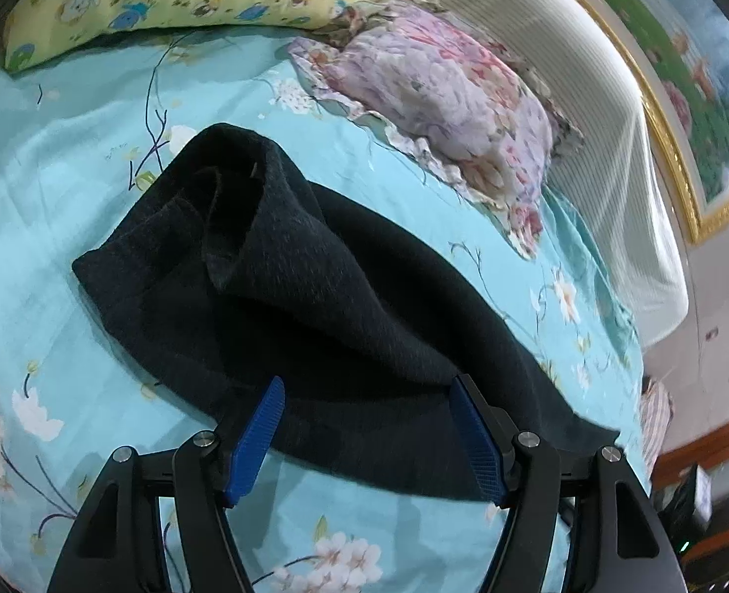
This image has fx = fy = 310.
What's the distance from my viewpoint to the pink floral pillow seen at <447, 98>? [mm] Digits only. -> 326
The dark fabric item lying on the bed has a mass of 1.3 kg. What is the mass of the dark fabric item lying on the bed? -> The dark fabric item has a mass of 1.3 kg.
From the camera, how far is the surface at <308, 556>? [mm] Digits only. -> 115
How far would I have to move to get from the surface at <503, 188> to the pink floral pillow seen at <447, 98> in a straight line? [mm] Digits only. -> 156
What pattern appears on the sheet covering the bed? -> The sheet is printed with blossoms and thin, dark branches.
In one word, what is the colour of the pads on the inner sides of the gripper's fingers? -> Blue
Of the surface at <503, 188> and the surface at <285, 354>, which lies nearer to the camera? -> surface at <285, 354>
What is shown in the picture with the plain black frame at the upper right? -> The frame of the picture at the upper right is gold, not black.
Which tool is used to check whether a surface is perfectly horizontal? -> A spirit level
